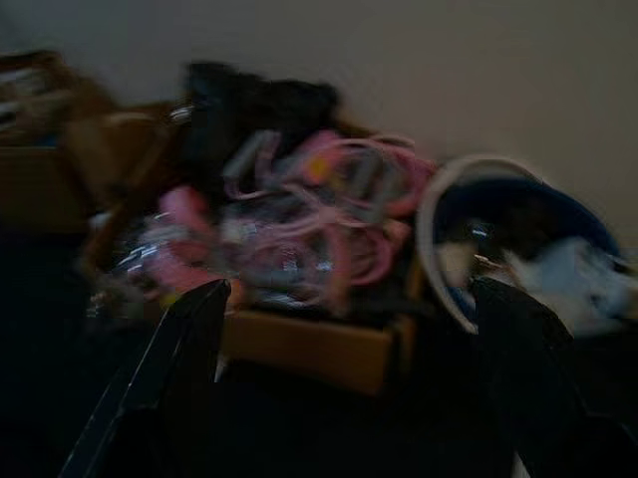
How far away does the spot at <269, 155> sit from the point where this was shot? Use a full sentence.
Answer:
From where the picture was taken, the spot at <269, 155> is about 0.680 meters away.
How far away does the spot at <314, 111> sit from the point where this was shot? Use a full sentence.
Answer:
From where the picture was taken, the spot at <314, 111> is about 0.745 meters away.
How far away does the spot at <506, 221> sit from the point where this was shot? Use a full sentence.
Answer:
From where the picture was taken, the spot at <506, 221> is about 0.695 meters away.
